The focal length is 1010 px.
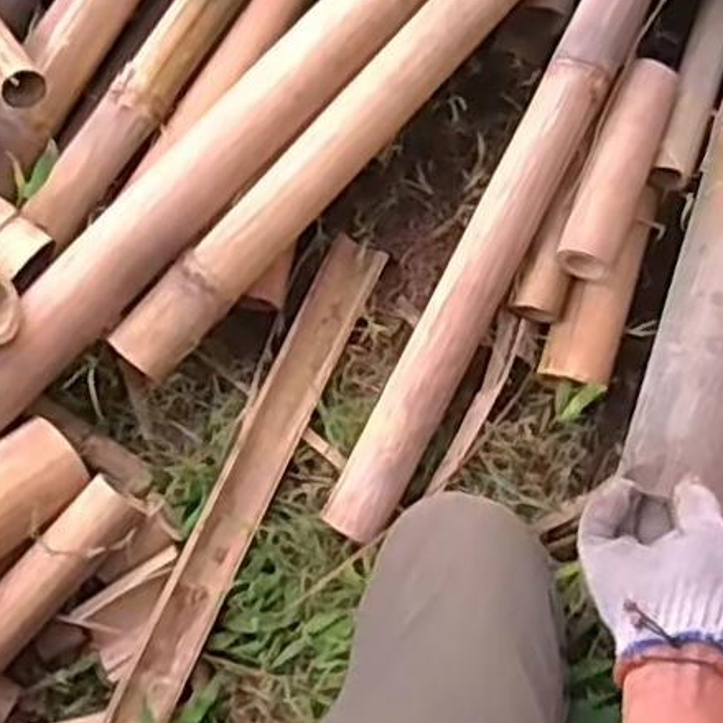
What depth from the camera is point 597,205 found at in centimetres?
80.4

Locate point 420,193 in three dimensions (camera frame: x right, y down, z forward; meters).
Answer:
(0.055, -0.155, 0.920)

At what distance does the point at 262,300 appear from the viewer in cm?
89.5

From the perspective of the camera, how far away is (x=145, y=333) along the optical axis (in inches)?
32.07

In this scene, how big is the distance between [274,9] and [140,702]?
1.980 ft

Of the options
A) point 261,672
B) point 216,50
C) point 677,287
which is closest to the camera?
point 677,287

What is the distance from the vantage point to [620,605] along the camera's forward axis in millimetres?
592

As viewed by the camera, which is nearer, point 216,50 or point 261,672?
point 261,672

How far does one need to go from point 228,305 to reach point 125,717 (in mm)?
316

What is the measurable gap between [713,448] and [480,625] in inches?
7.78

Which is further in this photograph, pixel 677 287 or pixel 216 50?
pixel 216 50

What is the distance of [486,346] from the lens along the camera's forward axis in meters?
0.85

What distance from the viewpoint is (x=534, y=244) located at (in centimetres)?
83.5

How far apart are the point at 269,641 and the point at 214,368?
0.760 ft

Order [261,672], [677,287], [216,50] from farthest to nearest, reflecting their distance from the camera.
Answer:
[216,50] > [261,672] > [677,287]

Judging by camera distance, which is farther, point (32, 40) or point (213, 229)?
point (32, 40)

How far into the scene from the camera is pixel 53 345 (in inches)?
31.38

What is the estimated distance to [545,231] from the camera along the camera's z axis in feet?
2.73

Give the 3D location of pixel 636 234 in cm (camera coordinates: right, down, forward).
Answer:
(23.1, -10.6, 82.7)

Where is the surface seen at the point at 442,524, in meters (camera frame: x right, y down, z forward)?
(0.061, 0.121, 0.760)

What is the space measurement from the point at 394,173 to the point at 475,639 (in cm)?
43.4

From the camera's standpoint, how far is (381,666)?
67.9 centimetres
